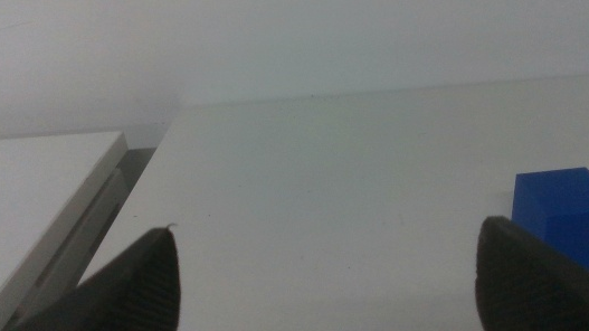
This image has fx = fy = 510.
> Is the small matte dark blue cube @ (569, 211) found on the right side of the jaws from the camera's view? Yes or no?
yes
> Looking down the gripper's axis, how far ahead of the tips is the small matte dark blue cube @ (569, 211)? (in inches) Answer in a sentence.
The small matte dark blue cube @ (569, 211) lies ahead of the gripper tips, along the gripper axis, by 6.9 in.
